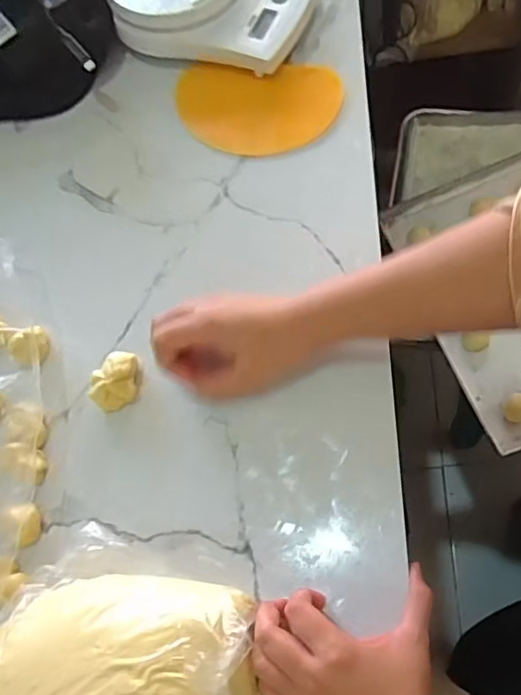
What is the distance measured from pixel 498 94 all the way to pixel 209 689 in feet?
4.412

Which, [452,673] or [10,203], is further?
[452,673]

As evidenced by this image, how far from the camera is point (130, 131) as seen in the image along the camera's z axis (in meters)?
0.599

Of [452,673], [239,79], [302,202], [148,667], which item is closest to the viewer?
[148,667]

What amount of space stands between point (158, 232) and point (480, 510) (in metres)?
0.910

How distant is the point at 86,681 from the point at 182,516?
0.433ft

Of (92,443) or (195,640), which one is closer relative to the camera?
(195,640)

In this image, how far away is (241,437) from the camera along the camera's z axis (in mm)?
441

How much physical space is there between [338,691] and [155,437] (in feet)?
0.786

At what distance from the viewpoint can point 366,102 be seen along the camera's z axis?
553 millimetres

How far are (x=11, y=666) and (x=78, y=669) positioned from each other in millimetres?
45

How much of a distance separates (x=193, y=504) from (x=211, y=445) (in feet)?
0.158

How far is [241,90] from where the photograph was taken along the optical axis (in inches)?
22.99

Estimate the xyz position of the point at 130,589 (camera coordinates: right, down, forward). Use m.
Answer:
(-0.086, 0.165, 0.367)

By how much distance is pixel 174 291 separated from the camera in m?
0.508

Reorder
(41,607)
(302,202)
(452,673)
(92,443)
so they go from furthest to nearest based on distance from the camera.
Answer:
(452,673) > (302,202) > (92,443) > (41,607)

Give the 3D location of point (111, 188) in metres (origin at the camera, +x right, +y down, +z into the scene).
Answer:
(-0.126, -0.134, 0.575)

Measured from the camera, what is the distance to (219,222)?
1.742ft

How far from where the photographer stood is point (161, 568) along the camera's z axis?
1.302 ft

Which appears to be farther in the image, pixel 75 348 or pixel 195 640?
pixel 75 348

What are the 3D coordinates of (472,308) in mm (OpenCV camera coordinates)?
(145, -24, 369)

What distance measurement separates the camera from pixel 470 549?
1057 millimetres

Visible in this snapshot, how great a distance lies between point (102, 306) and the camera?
52.1cm
